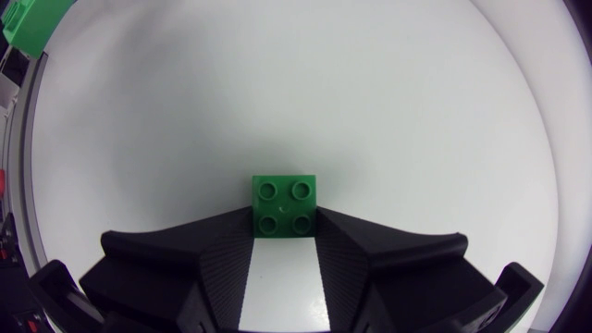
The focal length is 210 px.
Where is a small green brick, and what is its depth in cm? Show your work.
Pixel: (284, 193)
Endpoints: (252, 206), (315, 206)
Span in pixels = 315 - 252 = 63 px
True span ≈ 3.2 cm
Distance = focal length × true span / span in pixels = 210 × 3.2 / 63 = 10.7 cm
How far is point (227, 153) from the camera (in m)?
0.12
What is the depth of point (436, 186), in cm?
13.2
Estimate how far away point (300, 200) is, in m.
0.11
